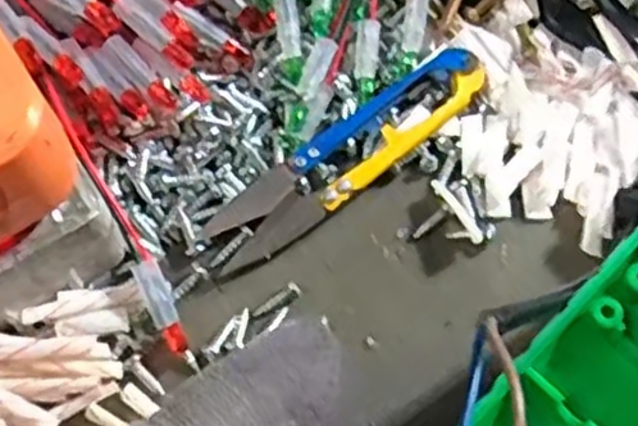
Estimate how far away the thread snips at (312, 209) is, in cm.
24.8
